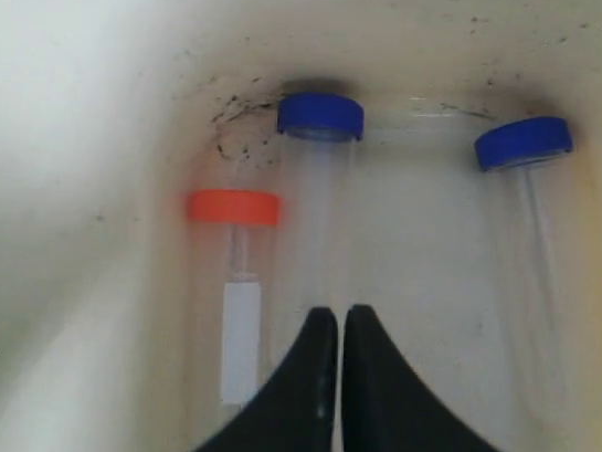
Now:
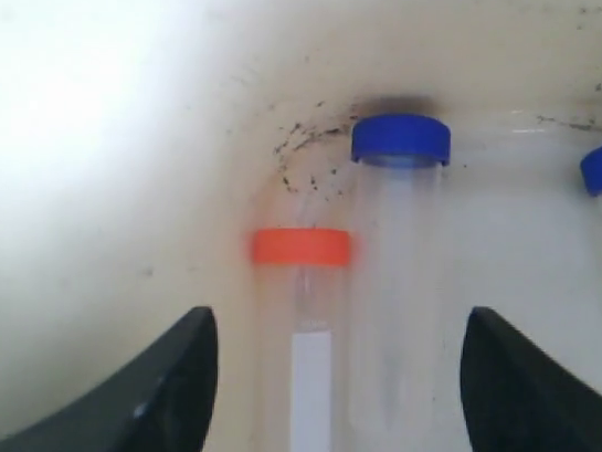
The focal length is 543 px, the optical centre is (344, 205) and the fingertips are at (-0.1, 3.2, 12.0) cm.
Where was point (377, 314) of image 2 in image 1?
[301, 268]
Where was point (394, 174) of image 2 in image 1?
[315, 146]
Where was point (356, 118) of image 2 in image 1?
[284, 95]
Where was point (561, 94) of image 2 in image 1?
[458, 86]
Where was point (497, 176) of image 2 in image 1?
[403, 152]
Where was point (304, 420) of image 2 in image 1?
[233, 359]
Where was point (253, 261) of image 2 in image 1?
[190, 218]
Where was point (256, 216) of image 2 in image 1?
[192, 178]
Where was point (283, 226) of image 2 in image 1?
[219, 188]
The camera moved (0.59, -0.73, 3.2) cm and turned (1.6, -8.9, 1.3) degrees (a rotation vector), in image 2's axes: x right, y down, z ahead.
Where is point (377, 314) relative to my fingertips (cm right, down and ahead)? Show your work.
Match in image 1: (301, 268)
Lens distortion: small
Without the rotation = (301, 268) rotated by (-1.6, 8.9, -1.3) degrees = (387, 283)
Parallax in y = 283 - 314 = -31 px
Pixels from centre = 283 - 205 = 78 px
Depth = (focal length * move down - pixels from centre * move ahead) / parallax = (543 * (-0.73) - 78 * 3.2) / (-31) = (-396.39 - 249.6) / (-31) = -645.99 / (-31) = 20.8 cm
Right of the camera = (x - centre x) * depth / focal length = (377 - 344) * 20.8 / 543 = 1.3 cm
Down from the camera = (y - centre y) * depth / focal length = (314 - 205) * 20.8 / 543 = 4.2 cm
Offset = (right, down, depth) - fingertips = (1.3, 4.2, 20.8) - (-0.1, 3.2, 12.0) = (1.4, 1.0, 8.8) cm
Between the fingers? no
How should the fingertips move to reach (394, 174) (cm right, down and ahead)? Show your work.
Match in image 1: (315, 146)
Lens distortion: small
Without the rotation = (315, 146) rotated by (-1.6, 8.9, -1.3) degrees = (398, 161)
Parallax in y = 161 - 174 = -13 px
Pixels from centre = 161 - 205 = -44 px
Depth = (focal length * move down - pixels from centre * move ahead) / parallax = (543 * (-0.73) - (-44) * 3.2) / (-13) = (-396.39 - (-140.8)) / (-13) = -255.59 / (-13) = 19.7 cm
Right of the camera = (x - centre x) * depth / focal length = (394 - 344) * 19.7 / 543 = 1.8 cm
Down from the camera = (y - centre y) * depth / focal length = (174 - 205) * 19.7 / 543 = -1.1 cm
Offset = (right, down, depth) - fingertips = (1.8, -1.1, 19.7) - (-0.1, 3.2, 12.0) = (1.9, -4.3, 7.7) cm
Between the fingers? no
